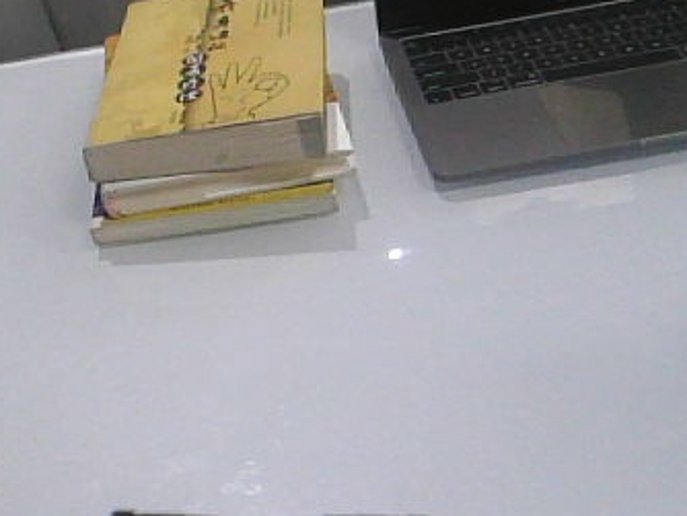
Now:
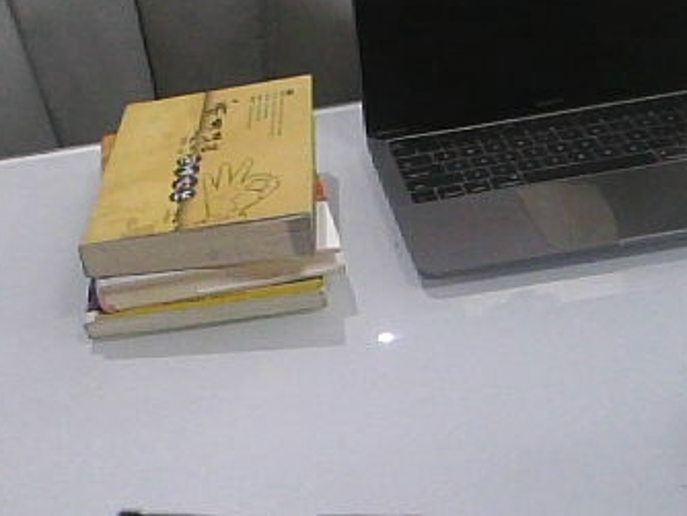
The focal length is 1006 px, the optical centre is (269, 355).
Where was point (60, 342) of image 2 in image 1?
[66, 248]
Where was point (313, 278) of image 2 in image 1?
[324, 181]
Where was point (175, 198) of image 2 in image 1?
[181, 99]
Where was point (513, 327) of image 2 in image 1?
[528, 231]
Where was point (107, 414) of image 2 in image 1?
[116, 320]
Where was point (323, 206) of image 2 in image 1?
[334, 107]
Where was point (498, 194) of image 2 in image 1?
[515, 93]
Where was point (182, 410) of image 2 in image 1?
[191, 316]
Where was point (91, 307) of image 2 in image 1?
[97, 212]
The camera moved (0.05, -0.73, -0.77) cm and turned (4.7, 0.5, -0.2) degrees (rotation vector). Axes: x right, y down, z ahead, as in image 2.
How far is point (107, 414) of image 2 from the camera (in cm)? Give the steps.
Match in image 1: (116, 320)
Lens distortion: small
With the camera's turn undone = (116, 320) rotated by (-4.7, -0.5, 0.2) degrees = (107, 402)
Disparity in y = 402 - 414 = -12 px
Pixels from centre = 402 - 355 = 47 px
Depth = (focal length * move down - pixels from centre * move ahead) / disparity = (1006 * (-0.73) - 47 * (-0.77)) / (-12) = (-734.38 - (-36.19)) / (-12) = -698.19 / (-12) = 58.2 cm
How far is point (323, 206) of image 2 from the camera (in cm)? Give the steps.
Match in image 1: (334, 107)
Lens distortion: small
With the camera's turn undone = (334, 107) rotated by (-4.7, -0.5, 0.2) degrees = (325, 193)
Disparity in y = 193 - 206 = -13 px
Pixels from centre = 193 - 355 = -162 px
Depth = (focal length * move down - pixels from centre * move ahead) / disparity = (1006 * (-0.73) - (-162) * (-0.77)) / (-13) = (-734.38 - 124.74) / (-13) = -859.12 / (-13) = 66.1 cm
